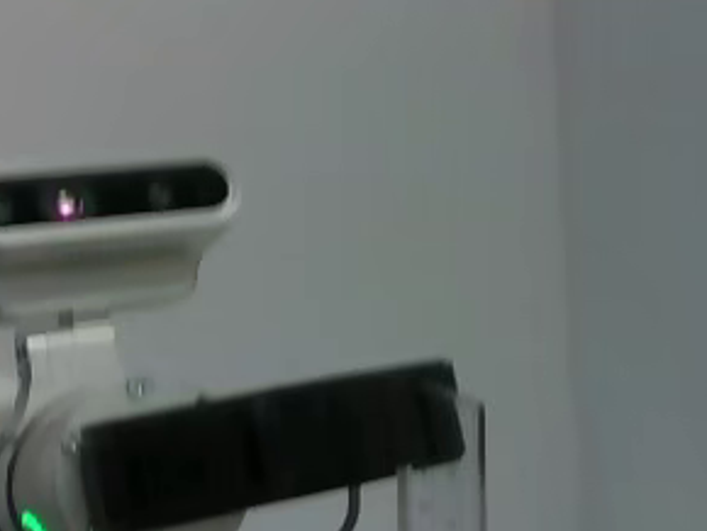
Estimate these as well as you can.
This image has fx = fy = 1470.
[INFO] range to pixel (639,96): 90.5 centimeters
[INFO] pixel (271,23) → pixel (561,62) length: 20.3 centimeters
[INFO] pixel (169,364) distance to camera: 91.8 centimeters
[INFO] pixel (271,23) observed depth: 92.6 centimeters
